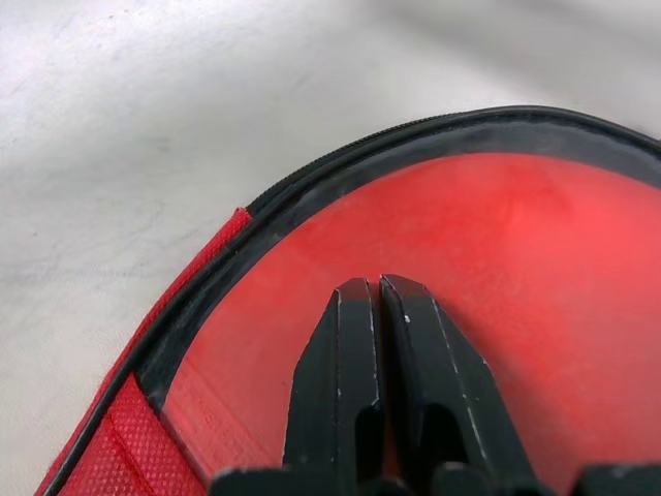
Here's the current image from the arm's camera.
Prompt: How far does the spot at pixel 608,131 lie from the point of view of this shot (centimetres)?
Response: about 13.5 centimeters

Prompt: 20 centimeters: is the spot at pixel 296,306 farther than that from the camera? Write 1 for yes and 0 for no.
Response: 0

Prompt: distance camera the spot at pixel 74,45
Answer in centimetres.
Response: about 18.8 centimeters

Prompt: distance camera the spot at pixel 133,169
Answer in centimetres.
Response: about 14.8 centimeters

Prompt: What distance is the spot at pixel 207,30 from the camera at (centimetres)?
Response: about 19.0 centimeters

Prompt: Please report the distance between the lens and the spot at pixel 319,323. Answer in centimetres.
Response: about 8.1 centimeters

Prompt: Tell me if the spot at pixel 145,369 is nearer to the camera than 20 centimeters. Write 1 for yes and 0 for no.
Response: 1

